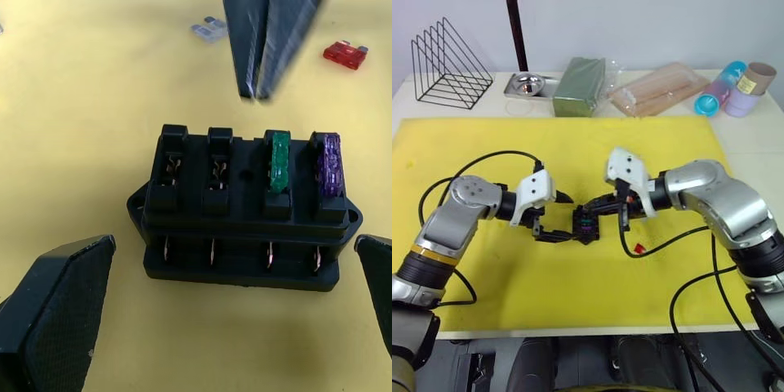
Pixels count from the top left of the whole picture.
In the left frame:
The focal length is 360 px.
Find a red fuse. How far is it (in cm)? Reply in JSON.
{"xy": [345, 54], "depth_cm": 17.0}
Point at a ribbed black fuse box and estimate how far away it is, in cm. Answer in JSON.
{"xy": [243, 208], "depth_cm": 10.4}
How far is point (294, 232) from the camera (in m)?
0.104
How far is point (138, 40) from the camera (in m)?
0.187
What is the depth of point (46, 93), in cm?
16.9
